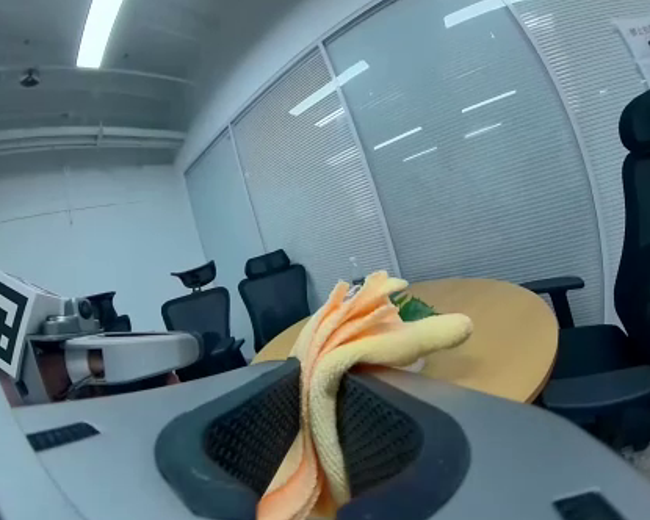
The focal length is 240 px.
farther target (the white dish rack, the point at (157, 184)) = no white dish rack in view
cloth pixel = (334, 379)
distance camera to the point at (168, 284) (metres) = 2.33
